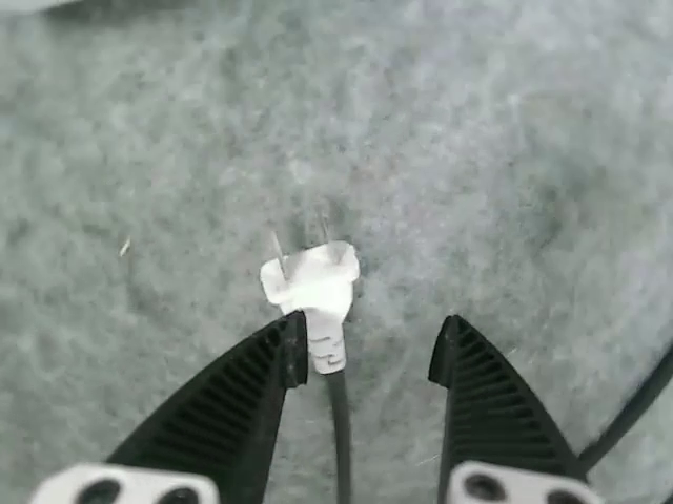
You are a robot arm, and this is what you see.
The real-world distance between the spot at (345, 457) and the spot at (435, 369) is approximately 67mm.
The distance from the camera to the spot at (298, 456) comes out to 162mm.
Comparing the spot at (145, 16) with the spot at (345, 457), the nearer to the camera is the spot at (145, 16).
